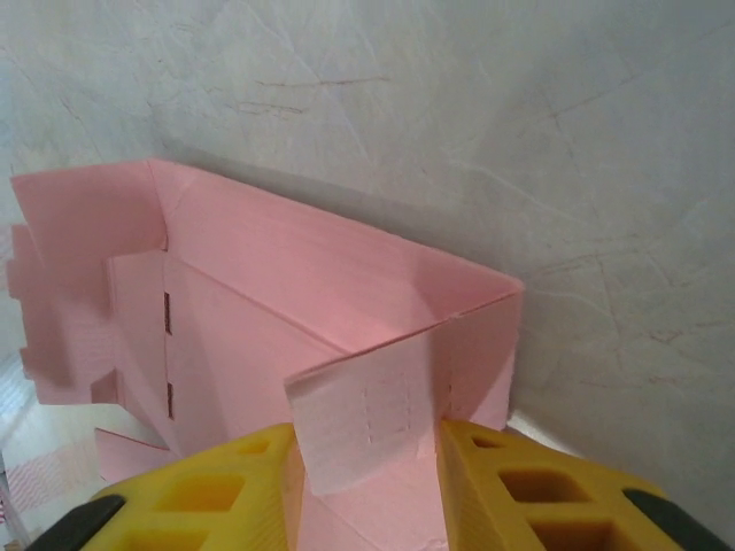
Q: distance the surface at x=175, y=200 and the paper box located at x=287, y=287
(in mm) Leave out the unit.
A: 66
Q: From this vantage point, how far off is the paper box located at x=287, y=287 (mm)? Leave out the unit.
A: 138
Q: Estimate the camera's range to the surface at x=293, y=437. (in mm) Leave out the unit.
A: 83
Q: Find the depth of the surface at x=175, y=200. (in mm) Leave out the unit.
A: 170
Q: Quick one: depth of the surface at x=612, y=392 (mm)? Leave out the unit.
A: 85
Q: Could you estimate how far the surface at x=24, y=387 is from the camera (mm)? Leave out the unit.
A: 401
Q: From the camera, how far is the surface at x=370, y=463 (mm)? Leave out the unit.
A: 89
